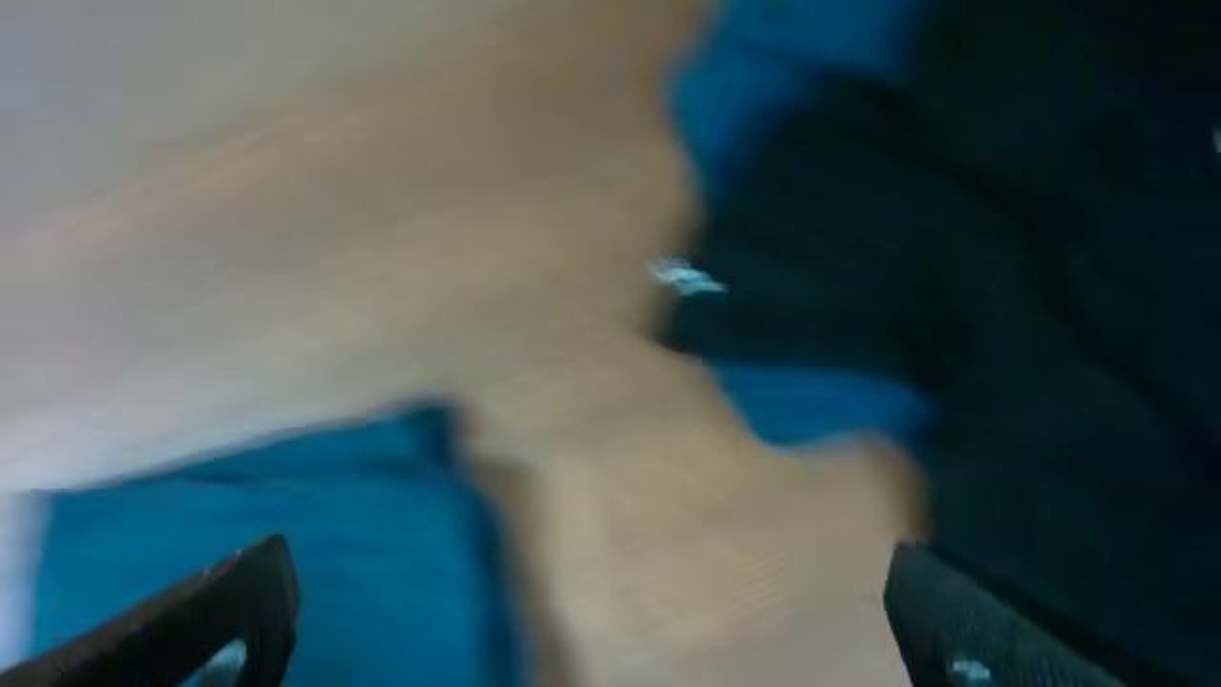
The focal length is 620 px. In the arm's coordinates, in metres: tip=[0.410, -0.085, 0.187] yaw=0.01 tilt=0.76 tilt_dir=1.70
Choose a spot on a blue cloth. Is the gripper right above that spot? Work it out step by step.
Blue cloth: at (357, 487)
Where the gripper would land: (656, 554)
Error right in the picture: about -0.150 m
Error up in the picture: about 0.030 m
Picture right, in the arm's axes = (cos(yaw), sin(yaw)) = (cos(0.01), sin(0.01)) = (1.000, 0.010)
Picture up, in the arm's axes = (-sin(yaw), cos(yaw)) = (-0.010, 1.000)
Move = error right * picture right + error up * picture up = -0.150 * (1.000, 0.010) + 0.030 * (-0.010, 1.000) = (-0.150, 0.028) m
Goal = tip + move = (0.410, -0.085) + (-0.150, 0.028) = (0.260, -0.057) m
Length of the move = sqrt((-0.150)^2 + 0.028^2) = 0.153 m
Lined up (within 0.02 m)? 0.153 >= 0.02, so no
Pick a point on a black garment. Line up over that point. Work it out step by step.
Black garment: at (960, 245)
Where the gripper would land: (656, 554)
Error right in the picture: about 0.140 m
Error up in the picture: about 0.132 m
Picture right, in the arm's axes = (cos(yaw), sin(yaw)) = (cos(0.01), sin(0.01)) = (1.000, 0.010)
Picture up, in the arm's axes = (-sin(yaw), cos(yaw)) = (-0.010, 1.000)
Move = error right * picture right + error up * picture up = 0.140 * (1.000, 0.010) + 0.132 * (-0.010, 1.000) = (0.139, 0.133) m
Goal = tip + move = (0.410, -0.085) + (0.139, 0.133) = (0.549, 0.048) m
Length of the move = sqrt(0.139^2 + 0.133^2) = 0.192 m
Lined up to begin with (within 0.02 m)? 0.192 >= 0.02, so no
